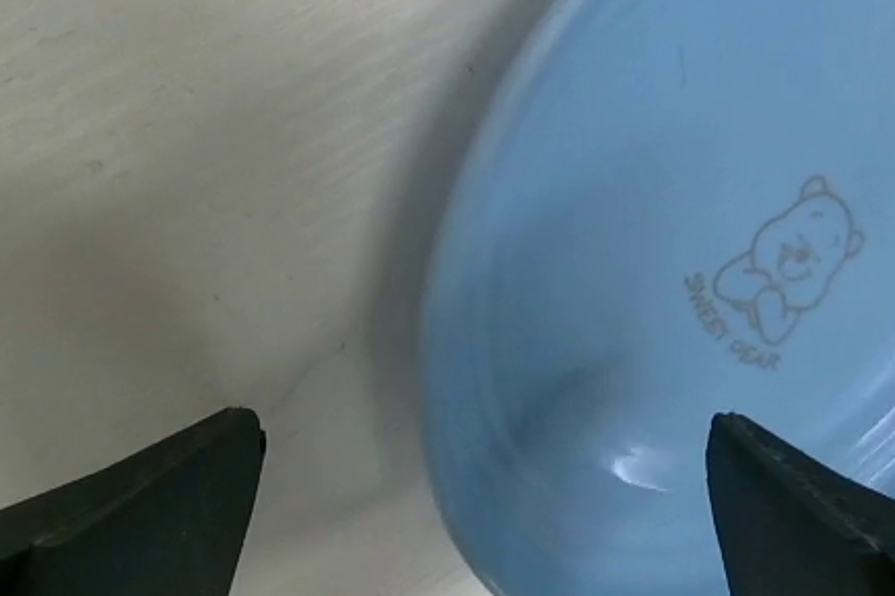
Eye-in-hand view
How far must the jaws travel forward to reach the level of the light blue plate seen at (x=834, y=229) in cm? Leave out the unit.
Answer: 6.5
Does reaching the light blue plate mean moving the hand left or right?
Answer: right
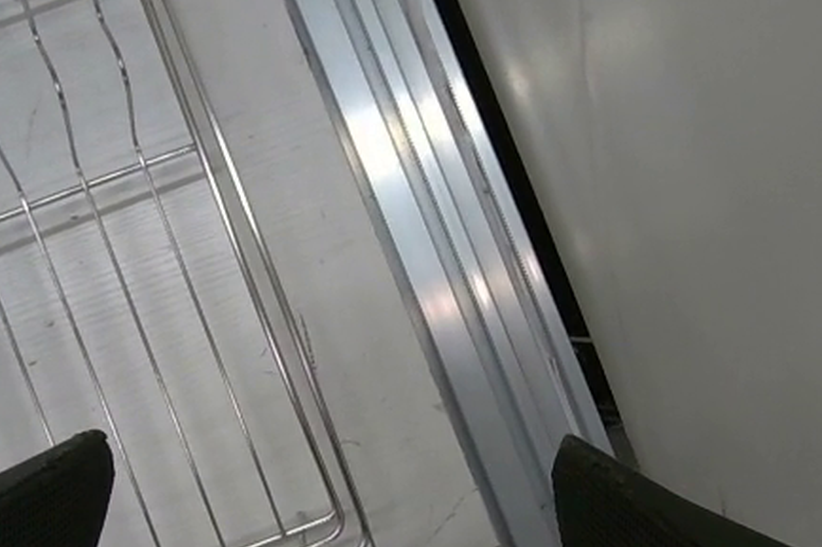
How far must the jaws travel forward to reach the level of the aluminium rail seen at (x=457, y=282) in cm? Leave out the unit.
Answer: 21.3
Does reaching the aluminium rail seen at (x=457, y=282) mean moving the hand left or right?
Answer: right
